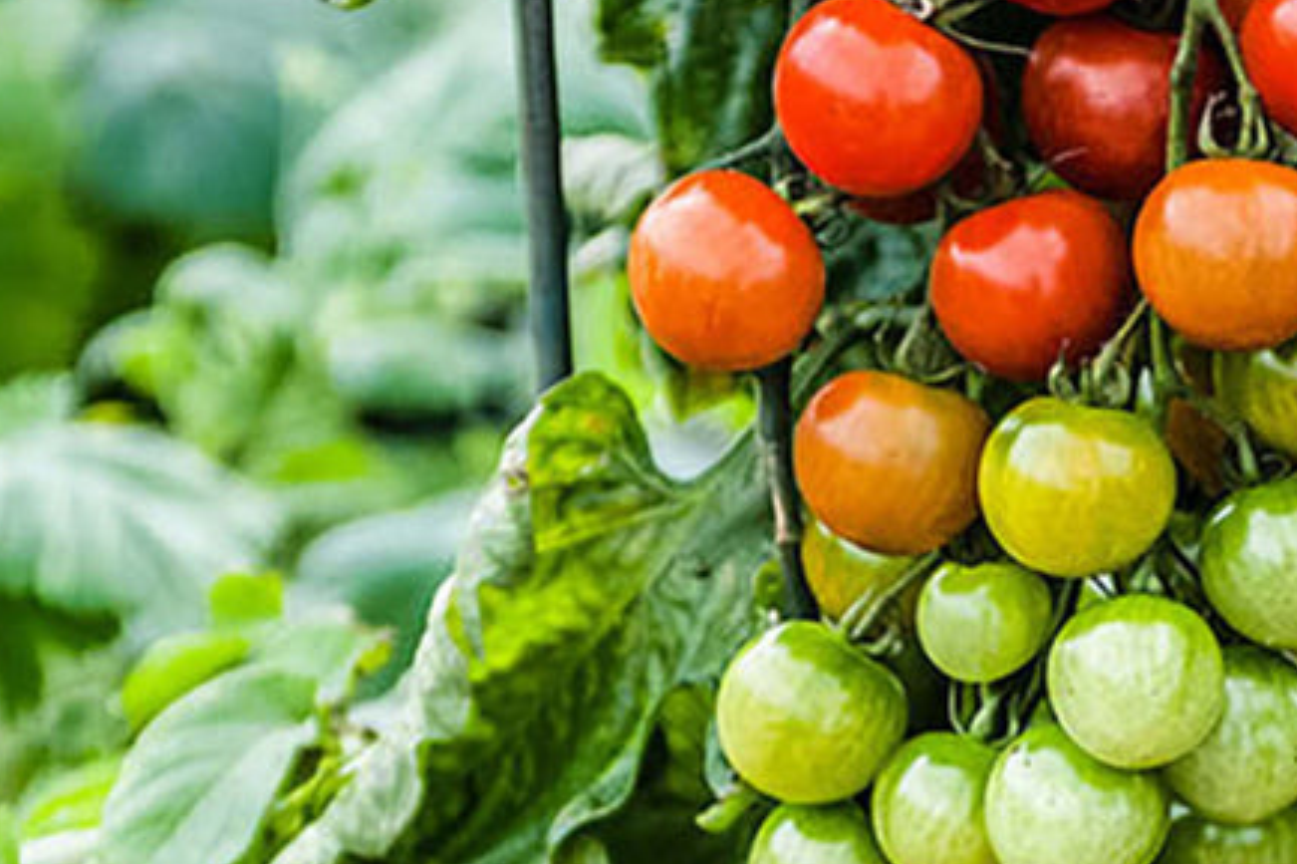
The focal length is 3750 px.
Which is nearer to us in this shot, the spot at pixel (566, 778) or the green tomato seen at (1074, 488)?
The green tomato seen at (1074, 488)
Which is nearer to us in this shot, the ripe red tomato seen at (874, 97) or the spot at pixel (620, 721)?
The ripe red tomato seen at (874, 97)
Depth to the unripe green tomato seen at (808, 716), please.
54.9 centimeters
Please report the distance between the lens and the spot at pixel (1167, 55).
52.7 centimeters
